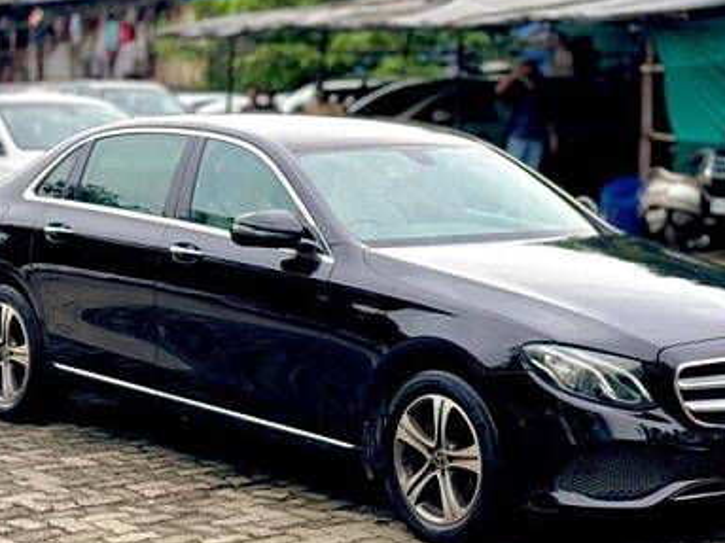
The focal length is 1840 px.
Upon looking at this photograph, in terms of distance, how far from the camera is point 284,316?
726 centimetres

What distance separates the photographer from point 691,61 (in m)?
19.5

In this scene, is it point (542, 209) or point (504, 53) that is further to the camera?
point (504, 53)

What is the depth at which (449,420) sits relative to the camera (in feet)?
21.6

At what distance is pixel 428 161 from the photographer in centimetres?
802

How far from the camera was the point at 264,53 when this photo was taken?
33.9m

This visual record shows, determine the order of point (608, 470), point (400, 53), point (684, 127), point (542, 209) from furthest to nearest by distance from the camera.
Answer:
point (400, 53)
point (684, 127)
point (542, 209)
point (608, 470)

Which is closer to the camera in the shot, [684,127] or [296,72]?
[684,127]

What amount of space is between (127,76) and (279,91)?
1215cm

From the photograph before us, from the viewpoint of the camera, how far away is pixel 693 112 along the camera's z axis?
64.3 feet

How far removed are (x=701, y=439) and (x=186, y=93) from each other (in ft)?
108

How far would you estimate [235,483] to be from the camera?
25.3 ft

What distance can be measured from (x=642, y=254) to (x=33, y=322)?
117 inches

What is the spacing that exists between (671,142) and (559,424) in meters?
15.0

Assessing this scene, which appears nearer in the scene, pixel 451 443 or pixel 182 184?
pixel 451 443

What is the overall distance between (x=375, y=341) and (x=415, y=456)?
0.46 m

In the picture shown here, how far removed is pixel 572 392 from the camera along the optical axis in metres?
6.31

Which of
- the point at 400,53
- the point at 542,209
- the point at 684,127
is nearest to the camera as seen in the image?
the point at 542,209

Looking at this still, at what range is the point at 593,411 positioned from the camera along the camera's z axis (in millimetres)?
6260

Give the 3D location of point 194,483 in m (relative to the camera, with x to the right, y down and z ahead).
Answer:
(-0.70, 0.88, 7.71)

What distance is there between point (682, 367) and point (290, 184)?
1.98 meters

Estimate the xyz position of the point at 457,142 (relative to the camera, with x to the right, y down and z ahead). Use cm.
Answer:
(43, -59, 839)

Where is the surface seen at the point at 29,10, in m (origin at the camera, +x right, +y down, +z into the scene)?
(-8.95, -7.02, 49.56)
